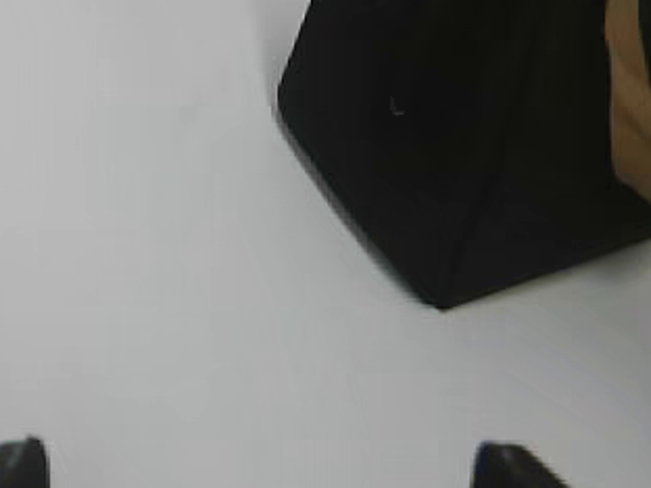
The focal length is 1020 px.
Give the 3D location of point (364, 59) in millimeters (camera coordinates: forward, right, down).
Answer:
(376, 14, -68)

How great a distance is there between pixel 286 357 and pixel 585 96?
138 mm

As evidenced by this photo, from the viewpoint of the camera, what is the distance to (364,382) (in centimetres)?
37.4

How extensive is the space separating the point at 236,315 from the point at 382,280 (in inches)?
2.45

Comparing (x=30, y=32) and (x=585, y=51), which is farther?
(x=30, y=32)

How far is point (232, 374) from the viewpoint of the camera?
36.8 cm

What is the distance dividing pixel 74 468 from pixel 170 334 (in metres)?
0.06

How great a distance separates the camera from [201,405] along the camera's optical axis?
0.36m

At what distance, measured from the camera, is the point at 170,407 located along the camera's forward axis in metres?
0.35

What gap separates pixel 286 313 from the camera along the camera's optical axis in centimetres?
39.0

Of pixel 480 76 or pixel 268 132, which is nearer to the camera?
pixel 480 76

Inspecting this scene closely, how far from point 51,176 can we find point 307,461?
16.7 cm

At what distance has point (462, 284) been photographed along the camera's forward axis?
0.39 meters

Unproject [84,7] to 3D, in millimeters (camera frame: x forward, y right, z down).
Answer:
(508, -121, -119)

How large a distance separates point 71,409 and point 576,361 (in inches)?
7.41

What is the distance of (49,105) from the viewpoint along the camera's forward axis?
0.45 meters

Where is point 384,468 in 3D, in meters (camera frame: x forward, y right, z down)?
(0.351, 0.020, 0.076)

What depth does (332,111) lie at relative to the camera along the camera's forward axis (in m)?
0.41

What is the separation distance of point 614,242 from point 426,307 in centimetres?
8.0

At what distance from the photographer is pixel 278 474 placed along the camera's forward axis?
34.3cm
